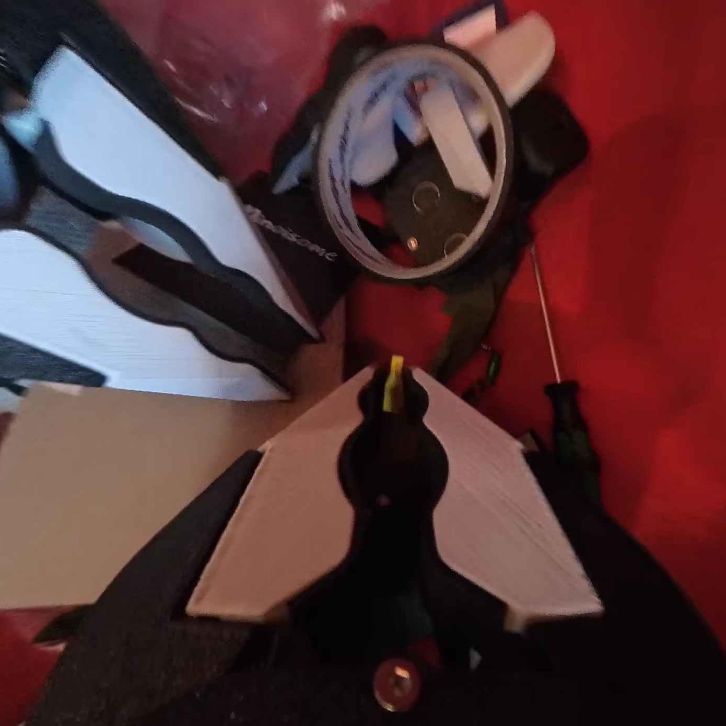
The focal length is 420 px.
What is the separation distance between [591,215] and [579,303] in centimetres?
3.1

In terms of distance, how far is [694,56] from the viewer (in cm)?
13.0

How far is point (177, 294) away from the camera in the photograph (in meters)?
0.167

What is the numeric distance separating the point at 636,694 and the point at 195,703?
0.181ft

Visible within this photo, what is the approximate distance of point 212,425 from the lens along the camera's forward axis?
15.5cm

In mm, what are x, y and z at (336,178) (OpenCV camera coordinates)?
(-9, -71, 182)

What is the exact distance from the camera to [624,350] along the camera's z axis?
14.5 centimetres

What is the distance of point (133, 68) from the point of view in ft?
0.402

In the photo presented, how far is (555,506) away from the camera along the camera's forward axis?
3.00 inches

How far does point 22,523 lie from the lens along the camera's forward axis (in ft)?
0.471

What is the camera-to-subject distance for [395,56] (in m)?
0.162

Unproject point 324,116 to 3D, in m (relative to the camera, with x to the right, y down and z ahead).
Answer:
(-0.013, -0.092, 0.177)

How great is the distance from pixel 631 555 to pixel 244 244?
0.135 meters

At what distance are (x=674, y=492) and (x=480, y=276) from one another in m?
0.110

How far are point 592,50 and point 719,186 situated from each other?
71 mm

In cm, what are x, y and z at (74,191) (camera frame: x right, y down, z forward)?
(-7.2, -4.1, 12.0)

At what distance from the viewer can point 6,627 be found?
0.247m

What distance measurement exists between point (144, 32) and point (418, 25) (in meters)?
0.117

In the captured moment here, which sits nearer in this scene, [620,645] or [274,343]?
[620,645]
